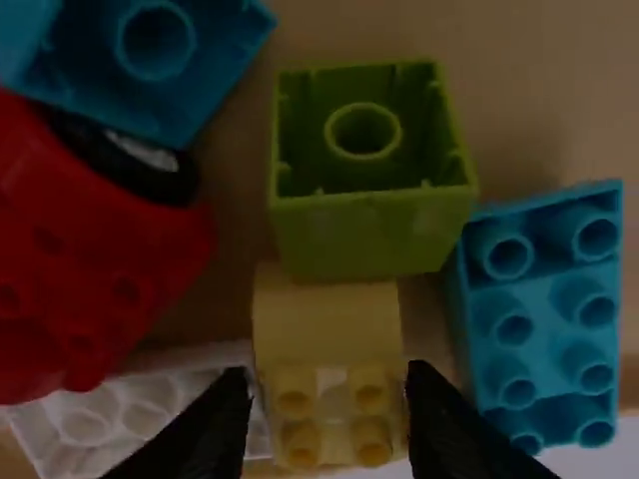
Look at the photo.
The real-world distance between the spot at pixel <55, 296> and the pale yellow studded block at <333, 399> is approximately 0.060 metres.
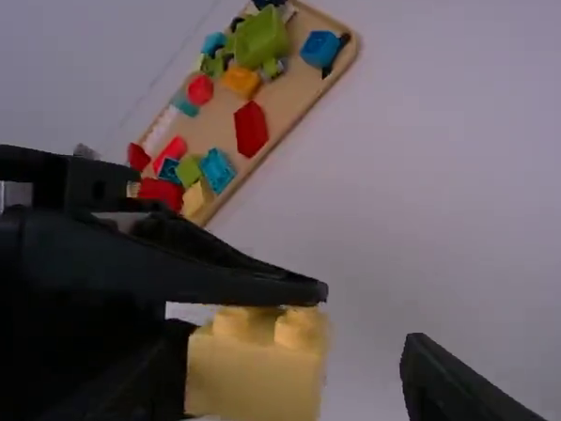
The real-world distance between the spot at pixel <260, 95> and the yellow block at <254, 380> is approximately 0.440 metres.
